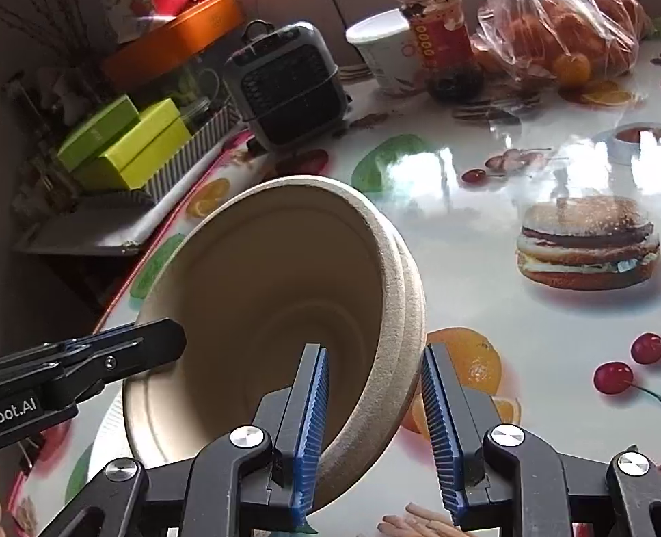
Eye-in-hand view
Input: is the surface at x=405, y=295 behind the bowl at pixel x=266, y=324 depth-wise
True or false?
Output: False.
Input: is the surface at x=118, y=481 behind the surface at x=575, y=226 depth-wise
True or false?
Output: False.
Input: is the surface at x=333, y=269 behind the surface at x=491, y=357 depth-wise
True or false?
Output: False.
